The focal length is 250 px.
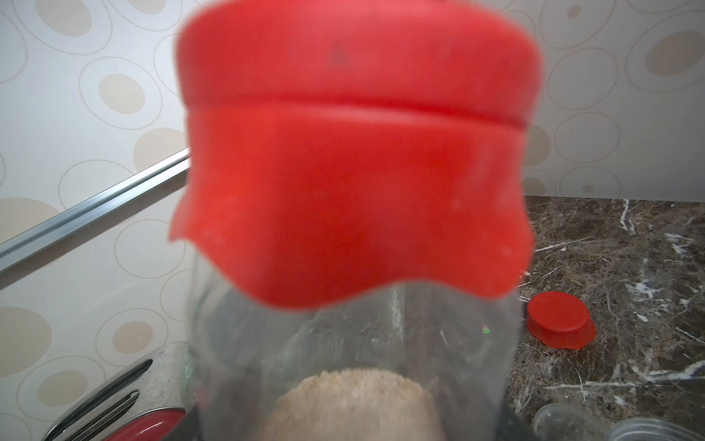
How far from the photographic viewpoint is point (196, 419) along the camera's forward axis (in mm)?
60

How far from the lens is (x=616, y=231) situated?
41.9 centimetres

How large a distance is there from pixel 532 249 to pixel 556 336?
0.635 ft

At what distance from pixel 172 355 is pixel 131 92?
0.415 meters

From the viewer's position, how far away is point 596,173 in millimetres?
534

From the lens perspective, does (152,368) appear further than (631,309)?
Yes

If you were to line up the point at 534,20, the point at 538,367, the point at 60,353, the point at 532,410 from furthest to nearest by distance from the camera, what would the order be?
the point at 534,20 → the point at 60,353 → the point at 538,367 → the point at 532,410

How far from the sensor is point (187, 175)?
438 millimetres

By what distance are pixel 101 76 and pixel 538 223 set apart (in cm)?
83.8

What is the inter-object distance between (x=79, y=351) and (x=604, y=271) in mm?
869

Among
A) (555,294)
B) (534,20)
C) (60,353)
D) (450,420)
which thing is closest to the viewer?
(450,420)

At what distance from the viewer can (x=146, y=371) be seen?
35.9 cm

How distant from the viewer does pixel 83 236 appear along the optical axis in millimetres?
409

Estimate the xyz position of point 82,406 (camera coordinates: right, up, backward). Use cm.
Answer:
(-39.1, -25.4, -35.9)

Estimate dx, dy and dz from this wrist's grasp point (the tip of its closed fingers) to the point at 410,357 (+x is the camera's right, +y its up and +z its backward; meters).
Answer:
(0.042, -0.038, -0.076)

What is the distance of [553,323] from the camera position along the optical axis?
0.322 m

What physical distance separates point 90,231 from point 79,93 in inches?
8.15

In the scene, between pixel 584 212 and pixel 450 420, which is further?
pixel 584 212

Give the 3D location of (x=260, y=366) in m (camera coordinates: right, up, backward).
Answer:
(-0.070, -0.107, -0.192)

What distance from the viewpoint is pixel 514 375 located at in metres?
0.320

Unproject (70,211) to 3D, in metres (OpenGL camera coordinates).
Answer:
(-0.423, 0.014, -0.372)

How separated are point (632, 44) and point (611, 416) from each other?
529 millimetres

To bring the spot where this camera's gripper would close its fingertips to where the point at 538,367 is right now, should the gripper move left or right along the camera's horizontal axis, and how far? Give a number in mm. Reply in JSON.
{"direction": "right", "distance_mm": 242}

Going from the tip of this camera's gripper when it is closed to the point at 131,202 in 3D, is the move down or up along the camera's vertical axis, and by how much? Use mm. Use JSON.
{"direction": "up", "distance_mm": 81}

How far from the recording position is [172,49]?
43.9 centimetres

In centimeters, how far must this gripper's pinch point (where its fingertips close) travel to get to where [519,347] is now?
36.1

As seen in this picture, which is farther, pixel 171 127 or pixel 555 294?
pixel 171 127
